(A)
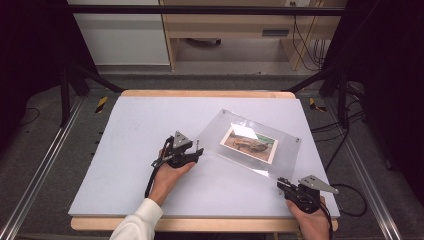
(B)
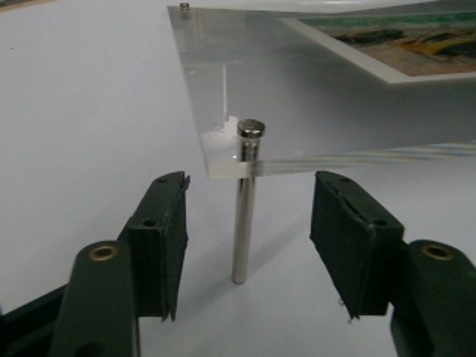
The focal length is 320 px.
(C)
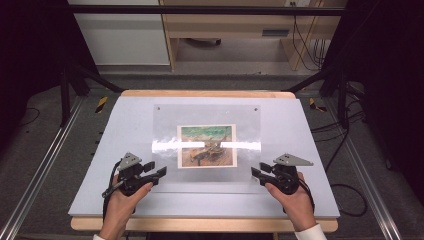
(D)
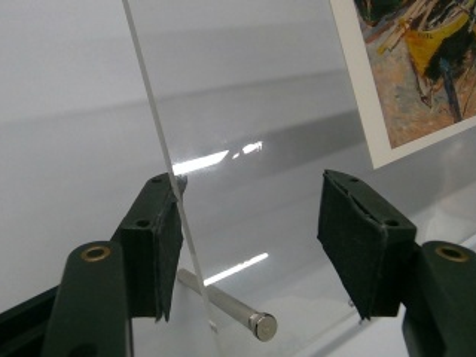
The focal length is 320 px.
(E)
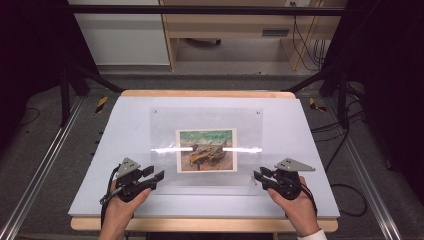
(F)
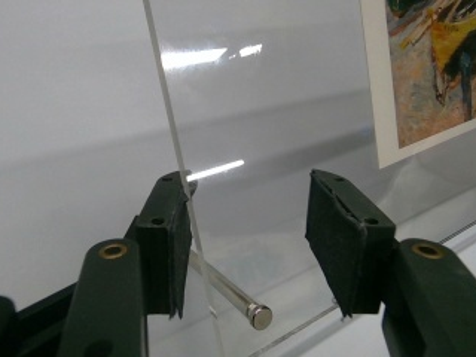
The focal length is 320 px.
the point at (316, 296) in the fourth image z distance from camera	169mm
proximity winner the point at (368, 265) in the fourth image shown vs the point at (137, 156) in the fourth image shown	the point at (368, 265) in the fourth image shown
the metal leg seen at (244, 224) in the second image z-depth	98mm
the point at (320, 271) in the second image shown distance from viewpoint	138mm
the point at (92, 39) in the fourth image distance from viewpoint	249mm
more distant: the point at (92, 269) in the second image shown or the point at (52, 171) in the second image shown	the point at (52, 171) in the second image shown
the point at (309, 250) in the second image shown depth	143mm
